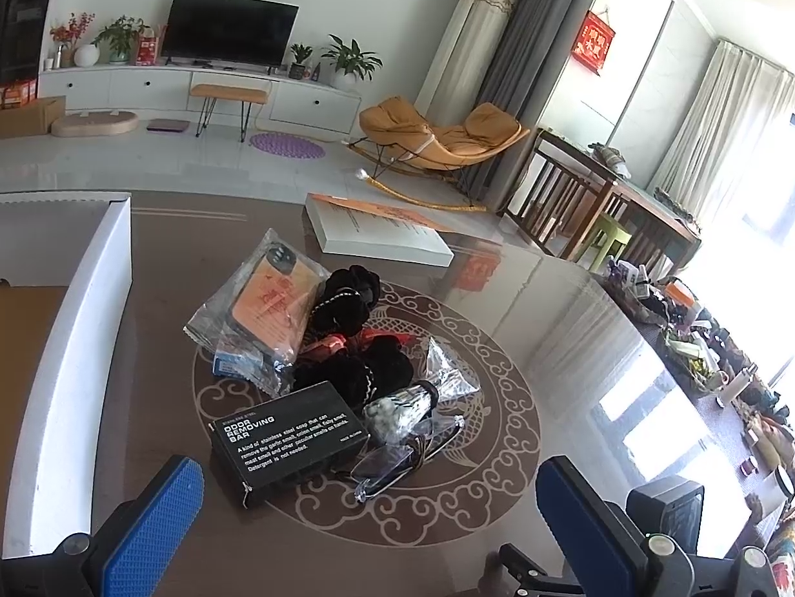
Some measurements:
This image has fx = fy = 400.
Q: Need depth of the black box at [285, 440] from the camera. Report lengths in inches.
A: 10.5 inches
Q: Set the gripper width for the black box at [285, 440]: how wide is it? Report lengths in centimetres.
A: 6.2 centimetres
